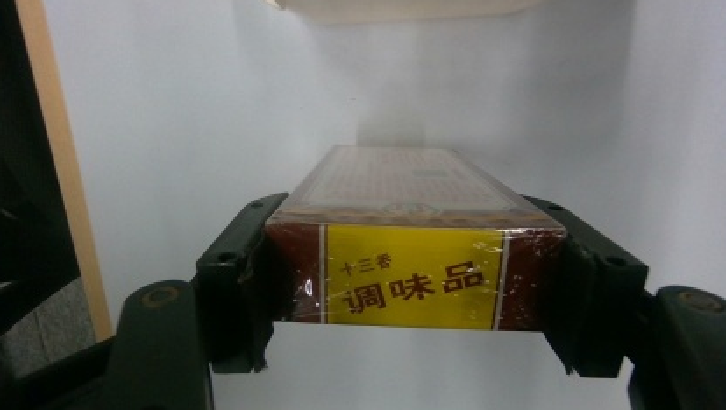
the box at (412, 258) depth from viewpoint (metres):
0.076
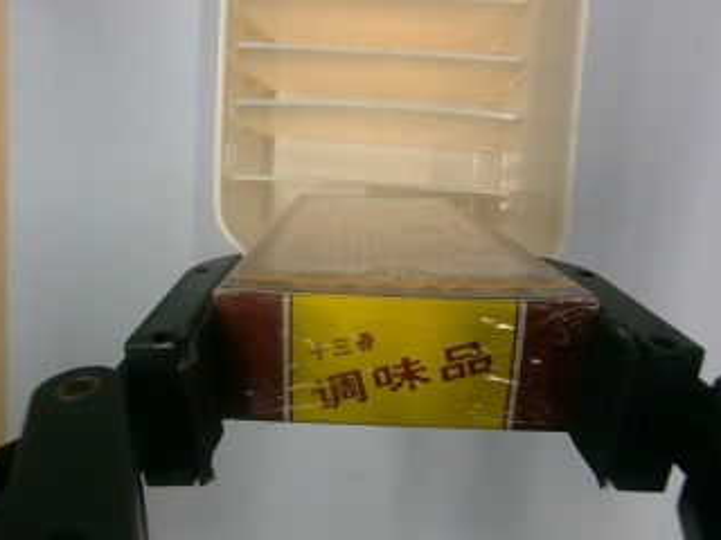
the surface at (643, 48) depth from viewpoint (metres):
0.269
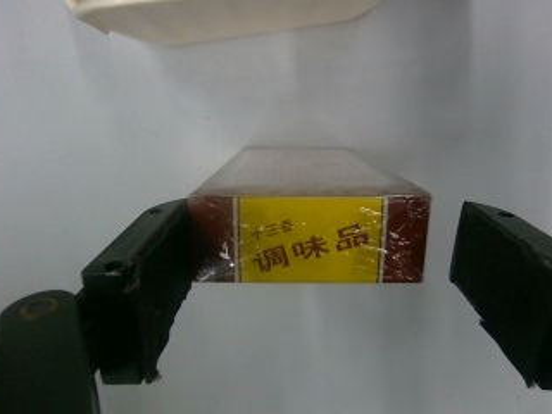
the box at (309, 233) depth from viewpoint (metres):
0.093
